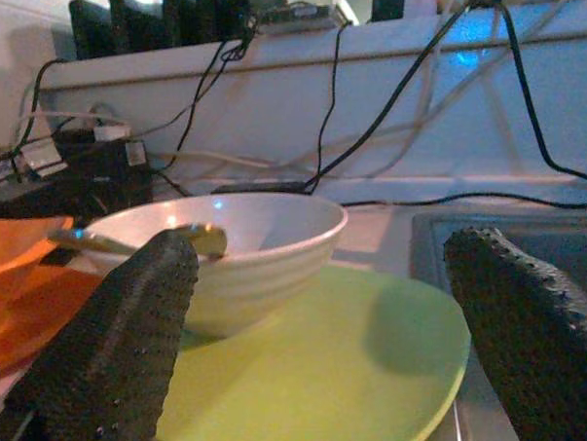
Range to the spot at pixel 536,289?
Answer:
6.9 centimeters
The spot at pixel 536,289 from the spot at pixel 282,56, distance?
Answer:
51.9 centimeters
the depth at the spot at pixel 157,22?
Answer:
67.5 centimeters
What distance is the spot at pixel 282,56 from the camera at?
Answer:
52.9 centimeters
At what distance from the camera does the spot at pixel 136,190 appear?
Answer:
60.0 centimeters
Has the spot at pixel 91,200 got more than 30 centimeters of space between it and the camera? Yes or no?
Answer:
yes
